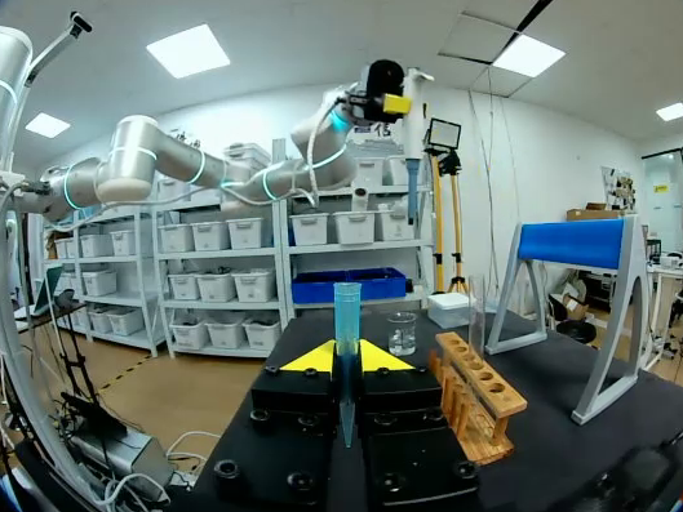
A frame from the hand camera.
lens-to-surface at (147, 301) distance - 2.16m.
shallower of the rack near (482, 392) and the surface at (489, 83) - The rack near (482, 392).
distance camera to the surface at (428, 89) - 2.45m.
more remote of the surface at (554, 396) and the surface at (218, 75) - The surface at (218, 75).
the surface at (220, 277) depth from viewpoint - 2.00m.
